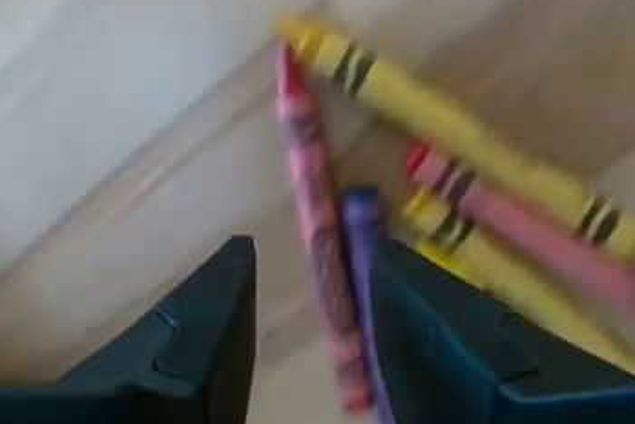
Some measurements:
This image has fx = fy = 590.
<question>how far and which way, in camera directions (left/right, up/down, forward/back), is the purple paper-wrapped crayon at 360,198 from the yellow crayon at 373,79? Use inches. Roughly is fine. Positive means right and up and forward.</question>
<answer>[+0, -1, +0]</answer>
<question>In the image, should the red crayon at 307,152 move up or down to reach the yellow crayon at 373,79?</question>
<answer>up</answer>
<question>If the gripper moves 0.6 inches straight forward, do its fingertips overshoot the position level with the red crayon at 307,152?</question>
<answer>Nope</answer>
